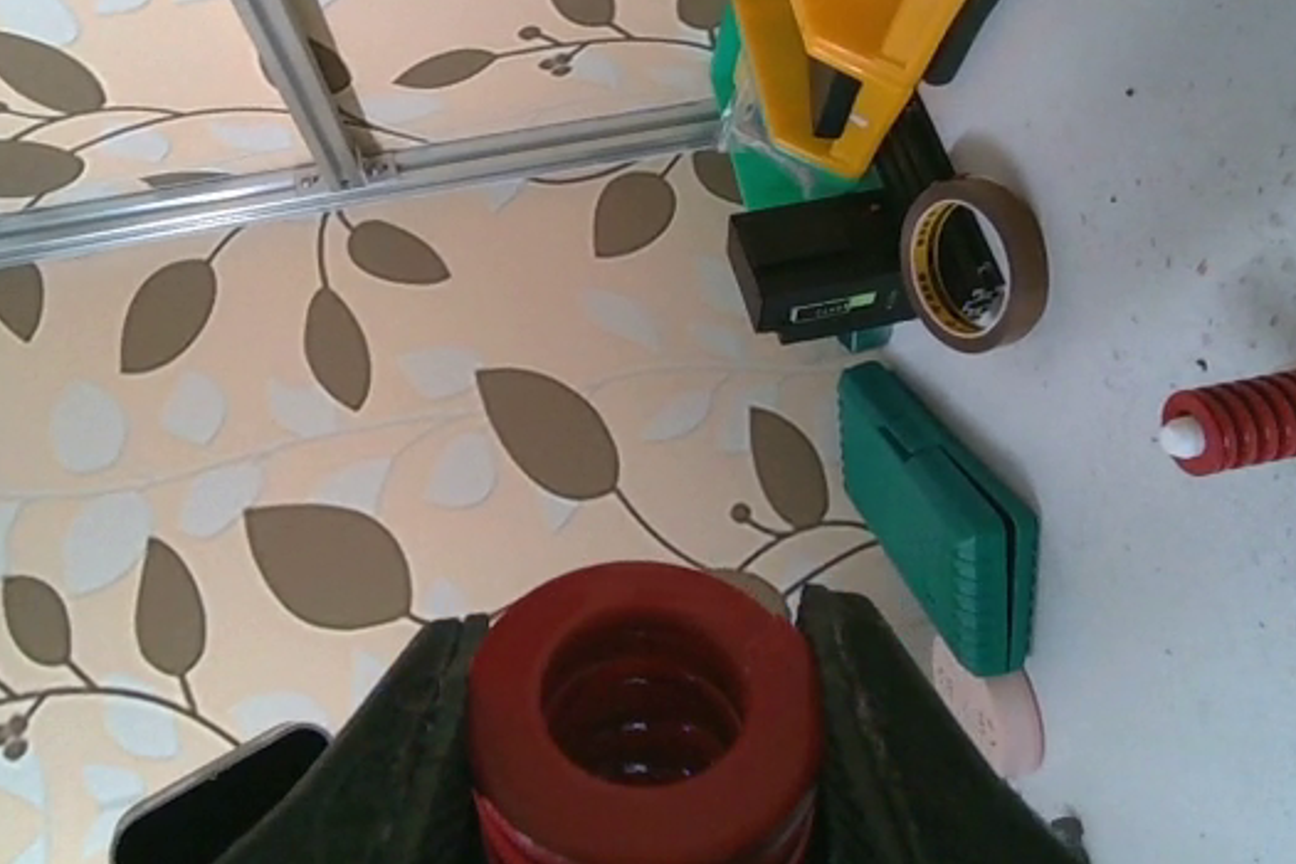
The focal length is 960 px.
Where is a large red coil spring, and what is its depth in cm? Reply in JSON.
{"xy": [645, 739], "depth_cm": 9.5}
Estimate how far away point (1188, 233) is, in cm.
39.9
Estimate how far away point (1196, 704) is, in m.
0.451
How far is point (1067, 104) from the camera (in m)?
0.465
